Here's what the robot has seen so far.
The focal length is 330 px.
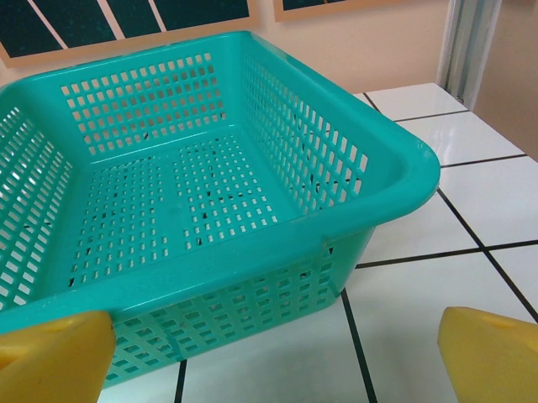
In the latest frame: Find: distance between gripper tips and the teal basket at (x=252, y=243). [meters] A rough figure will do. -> The fingertips are 0.03 meters from the teal basket at (x=252, y=243).
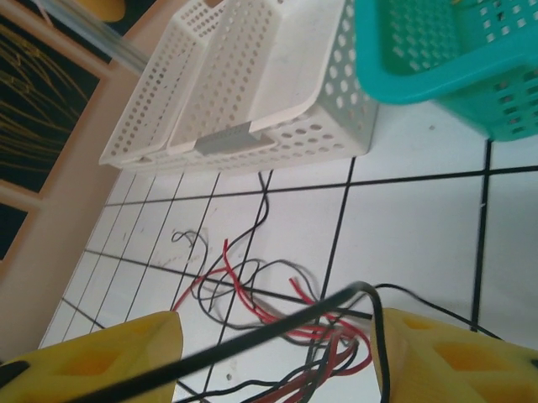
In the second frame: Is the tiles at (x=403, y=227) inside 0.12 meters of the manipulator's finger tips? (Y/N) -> N
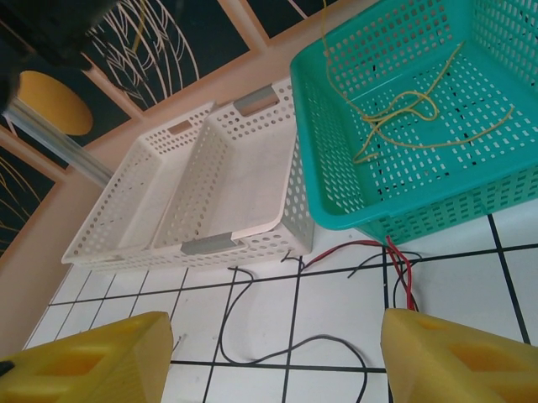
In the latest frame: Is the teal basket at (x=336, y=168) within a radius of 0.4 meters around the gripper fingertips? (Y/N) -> Y
